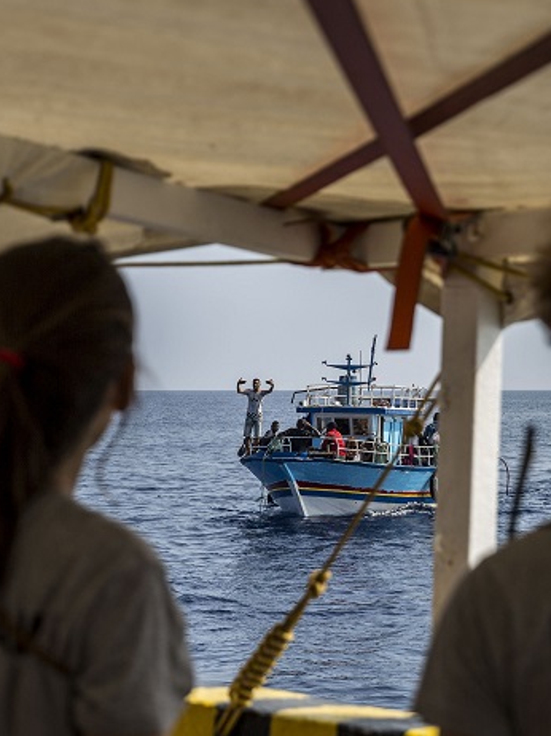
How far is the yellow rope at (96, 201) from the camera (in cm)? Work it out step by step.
Edge pixels: (111, 161), (77, 233)
True size: about 19.3 cm
Size in pixels = sqrt((111 - 77)^2 + (233 - 161)^2) = 80 px
Focal length: about 1310 px
Distance from the camera = focal length * true size / size in pixels = 1310 * 19.3 / 80 = 316.0 cm
